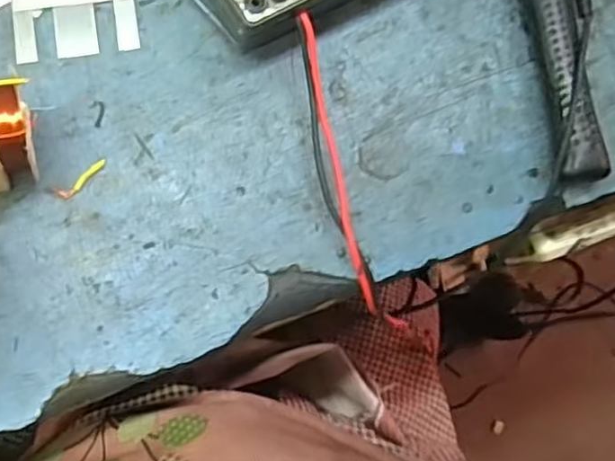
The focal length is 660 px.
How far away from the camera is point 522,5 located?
38.6 cm

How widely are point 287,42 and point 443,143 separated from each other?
3.72 inches

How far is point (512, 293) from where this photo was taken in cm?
114.9

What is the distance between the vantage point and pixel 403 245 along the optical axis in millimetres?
349

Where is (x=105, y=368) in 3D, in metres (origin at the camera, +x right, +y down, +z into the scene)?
(-0.094, 0.065, 0.302)

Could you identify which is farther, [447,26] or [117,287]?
[447,26]

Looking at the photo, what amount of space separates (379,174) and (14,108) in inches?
7.20

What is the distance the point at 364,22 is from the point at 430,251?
0.125 m

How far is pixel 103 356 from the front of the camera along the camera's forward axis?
0.993ft

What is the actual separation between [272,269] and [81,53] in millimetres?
151

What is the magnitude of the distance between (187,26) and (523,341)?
0.929 metres

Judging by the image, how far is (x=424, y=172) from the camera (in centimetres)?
35.8

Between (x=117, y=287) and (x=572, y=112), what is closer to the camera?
(x=117, y=287)

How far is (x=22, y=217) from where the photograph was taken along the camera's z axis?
1.019ft

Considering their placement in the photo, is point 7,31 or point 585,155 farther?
point 585,155

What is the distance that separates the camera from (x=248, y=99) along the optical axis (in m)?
0.346

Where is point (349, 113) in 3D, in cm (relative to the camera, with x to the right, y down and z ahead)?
(1.9, -6.0, 35.6)

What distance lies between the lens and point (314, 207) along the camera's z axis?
34.2 cm

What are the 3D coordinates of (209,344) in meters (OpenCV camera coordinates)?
(-0.047, 0.054, 0.316)

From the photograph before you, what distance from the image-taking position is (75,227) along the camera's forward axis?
0.315 metres

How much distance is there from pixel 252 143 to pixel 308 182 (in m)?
0.035
